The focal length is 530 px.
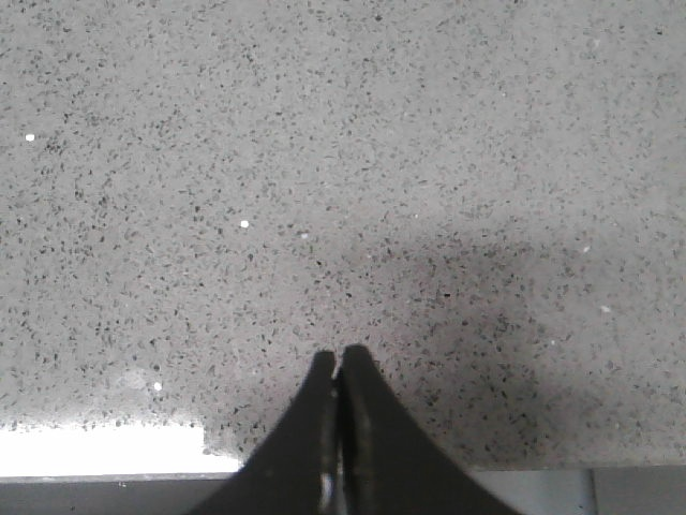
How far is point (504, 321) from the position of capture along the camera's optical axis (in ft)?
0.787

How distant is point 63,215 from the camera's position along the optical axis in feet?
0.781

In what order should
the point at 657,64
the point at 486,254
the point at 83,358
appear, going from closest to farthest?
the point at 83,358, the point at 486,254, the point at 657,64

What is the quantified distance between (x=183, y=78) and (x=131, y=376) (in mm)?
140

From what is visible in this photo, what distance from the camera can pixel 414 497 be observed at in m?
0.063

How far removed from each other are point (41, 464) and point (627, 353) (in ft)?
0.835

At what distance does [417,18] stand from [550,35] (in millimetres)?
69

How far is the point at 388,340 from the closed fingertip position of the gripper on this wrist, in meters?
0.120

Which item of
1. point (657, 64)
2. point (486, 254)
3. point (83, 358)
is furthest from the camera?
point (657, 64)

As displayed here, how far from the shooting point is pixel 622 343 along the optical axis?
0.241 meters

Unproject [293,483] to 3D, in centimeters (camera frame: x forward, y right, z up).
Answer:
(6.7, -0.6, -3.0)

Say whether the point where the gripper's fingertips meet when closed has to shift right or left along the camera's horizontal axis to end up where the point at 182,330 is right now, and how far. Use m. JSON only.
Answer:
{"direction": "left", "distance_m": 0.071}

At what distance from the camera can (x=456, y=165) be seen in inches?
10.04

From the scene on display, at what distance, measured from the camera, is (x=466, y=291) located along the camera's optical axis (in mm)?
242

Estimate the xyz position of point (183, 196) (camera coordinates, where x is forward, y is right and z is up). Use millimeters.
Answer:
(243, -72, 22)

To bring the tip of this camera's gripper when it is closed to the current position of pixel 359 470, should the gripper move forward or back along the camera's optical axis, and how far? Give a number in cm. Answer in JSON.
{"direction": "back", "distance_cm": 4.4}

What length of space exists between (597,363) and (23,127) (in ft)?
0.928

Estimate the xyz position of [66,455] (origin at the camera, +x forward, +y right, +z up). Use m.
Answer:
(0.216, -0.111, -0.085)

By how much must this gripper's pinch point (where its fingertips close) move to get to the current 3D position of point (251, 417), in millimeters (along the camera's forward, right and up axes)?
(107, -40, -41)

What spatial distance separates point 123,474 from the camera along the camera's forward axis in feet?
0.710

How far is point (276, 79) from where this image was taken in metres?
0.259

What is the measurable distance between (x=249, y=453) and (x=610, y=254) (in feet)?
0.611

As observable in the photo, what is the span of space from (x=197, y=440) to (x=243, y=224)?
9.4cm

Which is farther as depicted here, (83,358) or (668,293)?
(668,293)

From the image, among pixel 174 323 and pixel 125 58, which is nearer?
pixel 174 323

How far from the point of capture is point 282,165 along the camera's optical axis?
0.249 meters
